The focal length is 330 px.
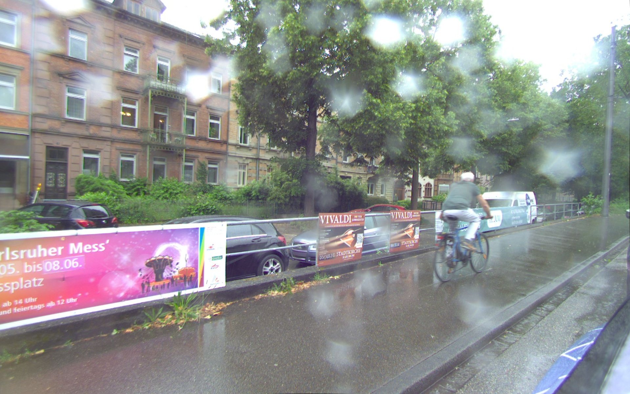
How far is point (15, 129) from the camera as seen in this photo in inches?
730

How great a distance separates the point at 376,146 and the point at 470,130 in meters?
11.6

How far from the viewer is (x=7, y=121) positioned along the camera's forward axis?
18.3 metres

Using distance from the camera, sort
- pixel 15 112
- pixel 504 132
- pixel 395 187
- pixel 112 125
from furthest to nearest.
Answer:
pixel 395 187 → pixel 504 132 → pixel 112 125 → pixel 15 112

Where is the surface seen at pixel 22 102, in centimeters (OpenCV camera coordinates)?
(-1659, -504, 1876)

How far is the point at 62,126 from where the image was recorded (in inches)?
785

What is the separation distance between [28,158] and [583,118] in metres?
43.9

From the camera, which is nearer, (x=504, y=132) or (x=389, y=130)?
(x=389, y=130)

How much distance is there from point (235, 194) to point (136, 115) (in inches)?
339

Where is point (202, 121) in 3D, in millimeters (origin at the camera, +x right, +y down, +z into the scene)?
(-8624, -5461, 25950)

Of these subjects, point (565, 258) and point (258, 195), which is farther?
point (258, 195)

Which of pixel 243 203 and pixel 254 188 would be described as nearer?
pixel 243 203

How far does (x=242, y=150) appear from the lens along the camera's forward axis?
28.5 metres

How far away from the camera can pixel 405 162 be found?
15.6m

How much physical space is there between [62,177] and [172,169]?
668 centimetres

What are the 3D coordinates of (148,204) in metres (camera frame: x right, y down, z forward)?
(-8.43, 0.54, 16.93)

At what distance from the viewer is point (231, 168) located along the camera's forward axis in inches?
1095

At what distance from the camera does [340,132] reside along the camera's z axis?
77.7 feet

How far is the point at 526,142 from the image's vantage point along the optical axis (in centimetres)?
3025

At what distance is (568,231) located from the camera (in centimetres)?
1194

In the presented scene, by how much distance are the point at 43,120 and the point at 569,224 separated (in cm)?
2807

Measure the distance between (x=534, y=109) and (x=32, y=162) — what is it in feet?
119

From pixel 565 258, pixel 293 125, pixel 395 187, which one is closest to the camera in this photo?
pixel 565 258
